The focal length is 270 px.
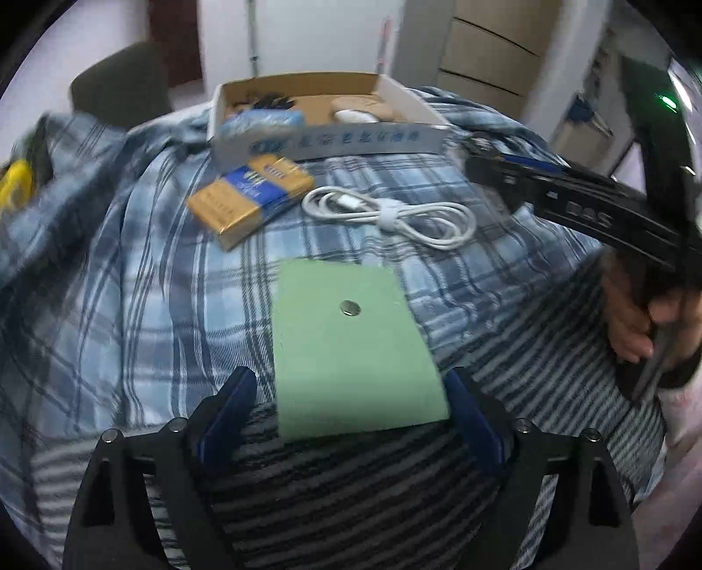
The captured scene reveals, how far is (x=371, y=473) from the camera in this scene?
8.8cm

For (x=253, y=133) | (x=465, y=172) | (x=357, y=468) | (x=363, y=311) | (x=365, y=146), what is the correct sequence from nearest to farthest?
1. (x=357, y=468)
2. (x=363, y=311)
3. (x=465, y=172)
4. (x=253, y=133)
5. (x=365, y=146)

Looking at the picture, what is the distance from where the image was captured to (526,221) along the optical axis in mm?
229

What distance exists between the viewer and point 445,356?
125 millimetres

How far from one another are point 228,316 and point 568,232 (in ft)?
1.153

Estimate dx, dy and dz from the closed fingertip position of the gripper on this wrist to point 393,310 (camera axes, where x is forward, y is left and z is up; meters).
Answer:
(0.005, -0.022, 0.027)

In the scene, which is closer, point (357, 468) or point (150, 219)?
point (357, 468)

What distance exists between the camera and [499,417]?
7.3 cm

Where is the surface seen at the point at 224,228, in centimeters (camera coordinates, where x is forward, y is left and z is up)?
(15.5, 8.0, 4.3)

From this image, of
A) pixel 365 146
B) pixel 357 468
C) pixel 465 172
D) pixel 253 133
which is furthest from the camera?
pixel 365 146

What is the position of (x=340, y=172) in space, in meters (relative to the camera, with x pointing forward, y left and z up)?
(0.218, 0.009, 0.108)

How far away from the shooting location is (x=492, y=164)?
0.440 feet

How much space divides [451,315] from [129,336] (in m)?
0.200

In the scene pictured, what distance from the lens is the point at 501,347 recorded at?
5.30 inches

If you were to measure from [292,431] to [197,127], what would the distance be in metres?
0.338

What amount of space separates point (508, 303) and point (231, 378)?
0.168 m

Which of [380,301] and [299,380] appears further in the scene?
[380,301]

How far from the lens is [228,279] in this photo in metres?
0.160

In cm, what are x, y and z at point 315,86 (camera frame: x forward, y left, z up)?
(30.0, 5.1, 30.3)

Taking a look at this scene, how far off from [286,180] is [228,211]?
0.051m

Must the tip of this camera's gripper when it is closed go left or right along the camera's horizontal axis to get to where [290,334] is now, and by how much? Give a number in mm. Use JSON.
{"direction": "left", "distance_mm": 26}

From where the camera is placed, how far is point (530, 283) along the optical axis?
174 millimetres

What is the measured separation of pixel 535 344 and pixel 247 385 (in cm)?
16.1

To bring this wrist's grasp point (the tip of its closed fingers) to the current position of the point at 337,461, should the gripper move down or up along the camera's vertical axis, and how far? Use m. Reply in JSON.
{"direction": "down", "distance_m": 0.028}

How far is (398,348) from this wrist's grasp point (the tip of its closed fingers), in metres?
0.027

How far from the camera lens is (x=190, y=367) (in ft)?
0.413
